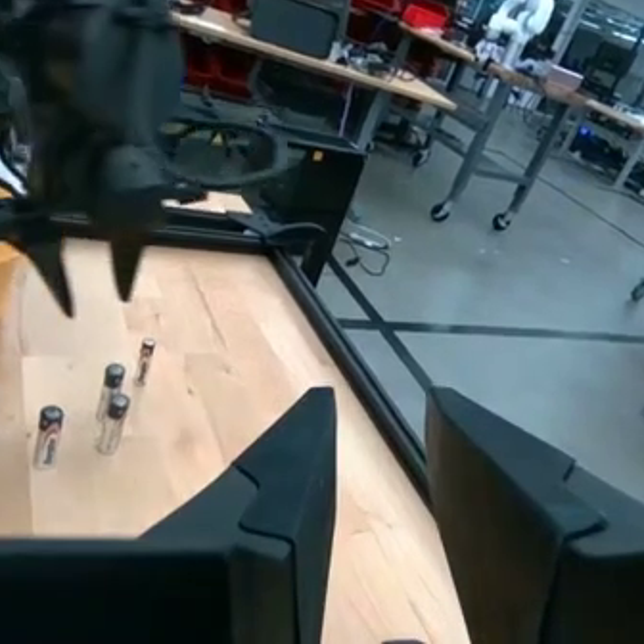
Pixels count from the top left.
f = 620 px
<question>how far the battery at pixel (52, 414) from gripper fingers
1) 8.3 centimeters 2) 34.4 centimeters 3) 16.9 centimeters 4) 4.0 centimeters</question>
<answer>2)</answer>
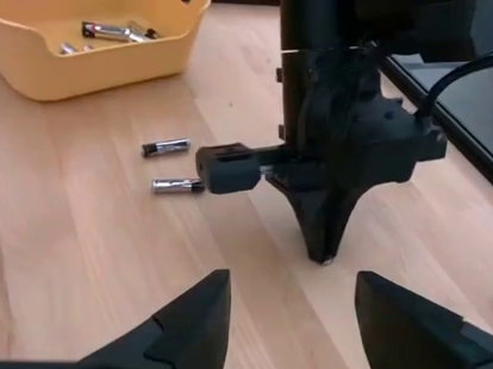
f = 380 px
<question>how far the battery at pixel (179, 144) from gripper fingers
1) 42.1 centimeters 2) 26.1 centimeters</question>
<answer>2)</answer>
